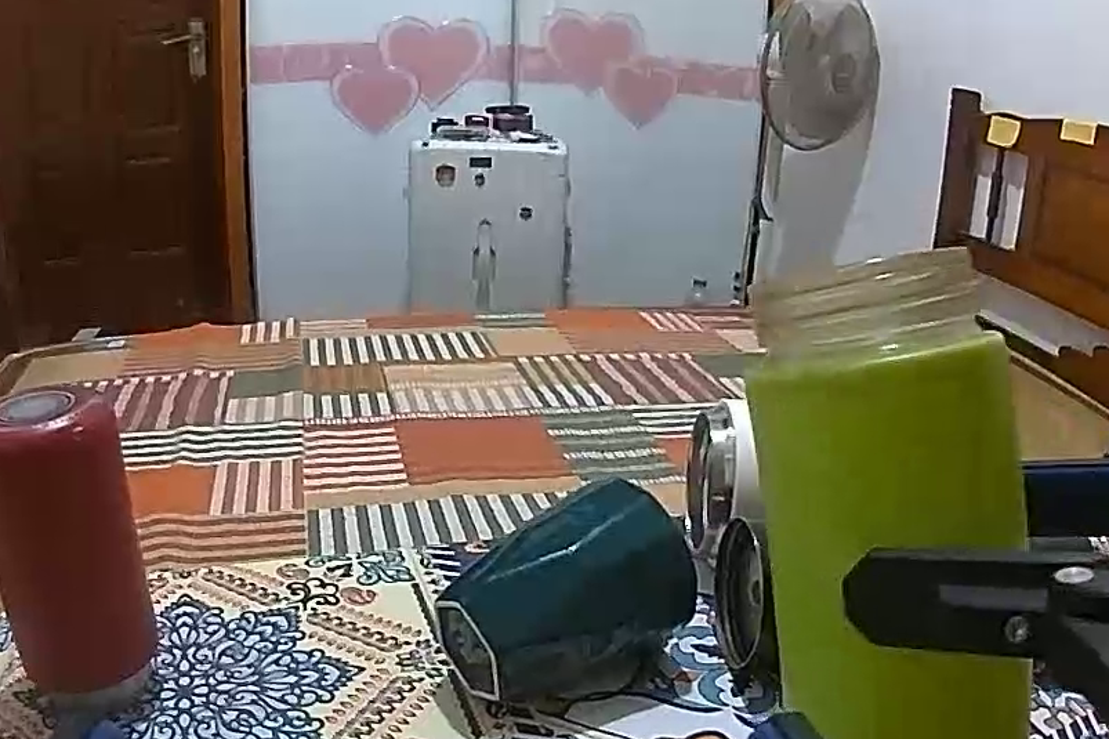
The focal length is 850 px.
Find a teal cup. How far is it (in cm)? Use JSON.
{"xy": [555, 615], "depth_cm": 29.9}
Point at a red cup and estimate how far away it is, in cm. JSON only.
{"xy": [49, 484], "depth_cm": 26.3}
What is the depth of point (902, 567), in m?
0.135
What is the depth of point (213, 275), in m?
2.647
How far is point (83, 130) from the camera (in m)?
2.367
